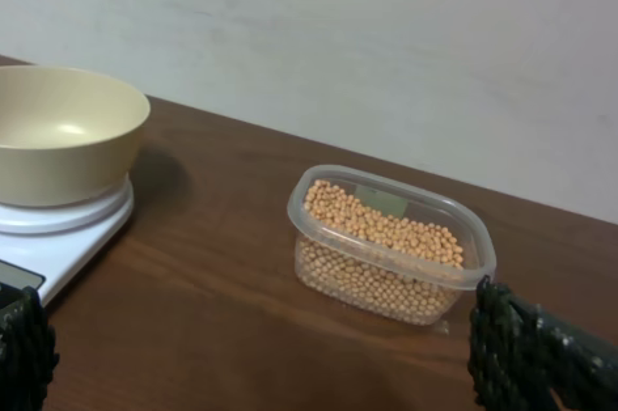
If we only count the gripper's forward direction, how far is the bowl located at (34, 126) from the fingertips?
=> 31.1 cm.
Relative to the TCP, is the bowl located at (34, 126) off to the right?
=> No.
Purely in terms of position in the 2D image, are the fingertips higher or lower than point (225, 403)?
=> Higher.
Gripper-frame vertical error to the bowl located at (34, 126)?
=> 4.8 cm down.
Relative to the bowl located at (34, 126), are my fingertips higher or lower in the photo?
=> Lower.
